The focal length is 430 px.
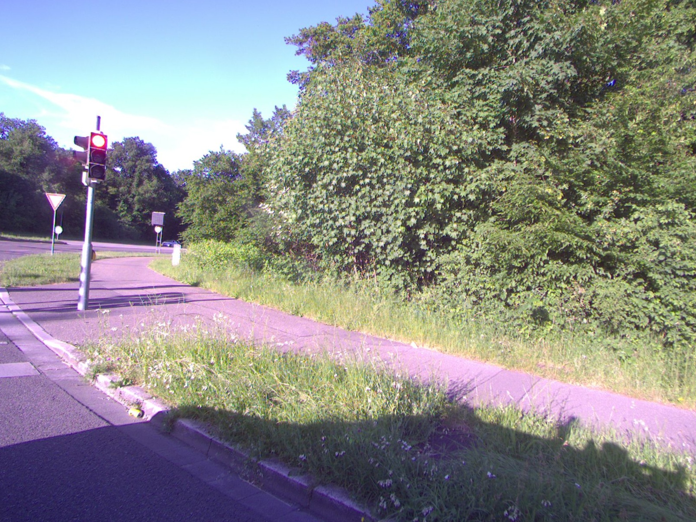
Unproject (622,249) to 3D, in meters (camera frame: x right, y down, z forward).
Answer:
(4.87, -0.19, 7.54)

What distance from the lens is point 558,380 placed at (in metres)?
6.20

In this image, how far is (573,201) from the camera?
863 centimetres

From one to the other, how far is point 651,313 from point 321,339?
211 inches

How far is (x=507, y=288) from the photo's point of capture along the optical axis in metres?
8.41

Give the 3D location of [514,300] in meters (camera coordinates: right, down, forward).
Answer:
(3.14, 0.73, 8.02)

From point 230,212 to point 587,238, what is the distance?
23.9 meters

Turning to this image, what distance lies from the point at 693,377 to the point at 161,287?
1208cm

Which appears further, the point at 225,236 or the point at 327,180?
the point at 225,236

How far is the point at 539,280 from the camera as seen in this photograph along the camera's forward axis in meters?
8.19

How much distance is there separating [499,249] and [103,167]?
7.95 metres

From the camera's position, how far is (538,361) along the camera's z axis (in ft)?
22.0

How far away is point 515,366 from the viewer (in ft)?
21.7

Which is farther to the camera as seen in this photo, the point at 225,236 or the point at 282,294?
the point at 225,236

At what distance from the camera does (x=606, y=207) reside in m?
7.85

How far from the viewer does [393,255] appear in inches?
413

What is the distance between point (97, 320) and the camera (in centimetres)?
751

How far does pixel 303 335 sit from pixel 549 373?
13.2ft

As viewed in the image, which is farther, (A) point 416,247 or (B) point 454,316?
(A) point 416,247

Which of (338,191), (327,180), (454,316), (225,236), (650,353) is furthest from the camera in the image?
(225,236)

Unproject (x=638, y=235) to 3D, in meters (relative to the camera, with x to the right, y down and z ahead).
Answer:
(4.77, -0.41, 6.99)

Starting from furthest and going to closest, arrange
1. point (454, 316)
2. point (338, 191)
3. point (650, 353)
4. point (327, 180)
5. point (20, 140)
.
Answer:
point (20, 140)
point (338, 191)
point (327, 180)
point (454, 316)
point (650, 353)

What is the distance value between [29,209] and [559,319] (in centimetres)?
7606
